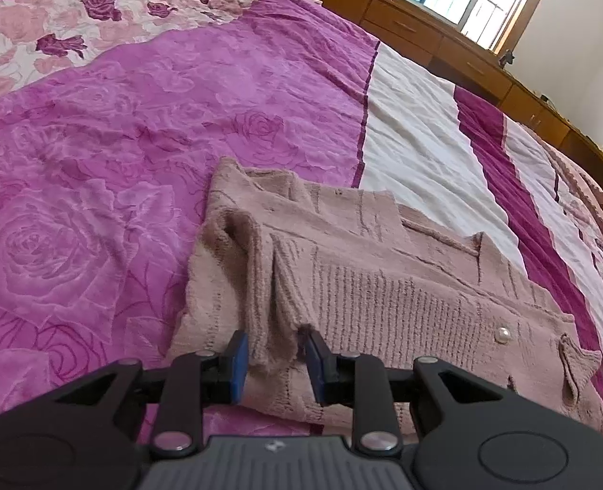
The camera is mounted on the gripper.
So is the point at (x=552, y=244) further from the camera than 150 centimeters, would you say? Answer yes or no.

no

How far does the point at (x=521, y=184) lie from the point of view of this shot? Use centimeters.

77.3 centimeters

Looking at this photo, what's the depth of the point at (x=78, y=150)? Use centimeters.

26.3 centimeters

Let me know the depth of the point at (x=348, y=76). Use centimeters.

76.7 centimeters

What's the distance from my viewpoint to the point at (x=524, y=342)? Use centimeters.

25.6 centimeters

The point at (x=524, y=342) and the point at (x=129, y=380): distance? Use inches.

11.9 inches

